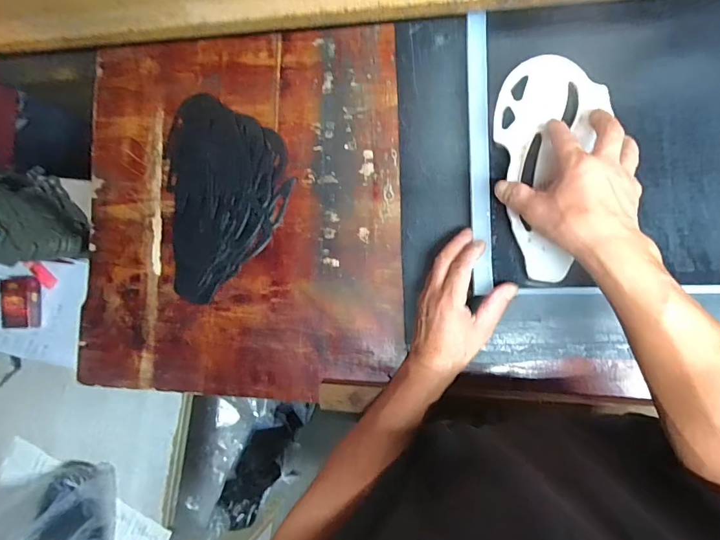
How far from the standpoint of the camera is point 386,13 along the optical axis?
481 mm

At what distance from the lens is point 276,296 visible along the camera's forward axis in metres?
0.555

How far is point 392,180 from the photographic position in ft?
1.756

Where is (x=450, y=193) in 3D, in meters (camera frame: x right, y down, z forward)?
(0.112, -0.094, 0.510)

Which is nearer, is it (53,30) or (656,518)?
(656,518)

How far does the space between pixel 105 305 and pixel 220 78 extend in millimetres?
357

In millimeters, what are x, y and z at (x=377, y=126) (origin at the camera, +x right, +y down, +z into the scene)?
(24, -185, 539)

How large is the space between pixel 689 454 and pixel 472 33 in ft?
1.551

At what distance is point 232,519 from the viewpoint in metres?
1.149

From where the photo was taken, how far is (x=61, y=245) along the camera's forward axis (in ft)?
2.197

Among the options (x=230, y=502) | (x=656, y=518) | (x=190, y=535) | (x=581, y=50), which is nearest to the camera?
(x=656, y=518)

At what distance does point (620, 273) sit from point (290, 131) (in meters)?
0.424

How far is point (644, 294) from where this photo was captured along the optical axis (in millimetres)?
304

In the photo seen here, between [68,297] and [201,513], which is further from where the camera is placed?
[201,513]

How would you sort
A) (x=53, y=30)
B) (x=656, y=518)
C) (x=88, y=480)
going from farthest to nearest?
(x=88, y=480) > (x=53, y=30) > (x=656, y=518)

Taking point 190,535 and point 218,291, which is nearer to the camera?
point 218,291

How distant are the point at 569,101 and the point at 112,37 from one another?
0.552m

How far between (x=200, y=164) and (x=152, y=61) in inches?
6.93

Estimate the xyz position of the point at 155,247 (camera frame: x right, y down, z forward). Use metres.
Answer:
(-0.280, -0.031, 0.592)

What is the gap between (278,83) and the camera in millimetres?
566

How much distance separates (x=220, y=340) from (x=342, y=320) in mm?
171

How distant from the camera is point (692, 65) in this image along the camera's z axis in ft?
1.434

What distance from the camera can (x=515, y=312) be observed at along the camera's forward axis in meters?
0.484
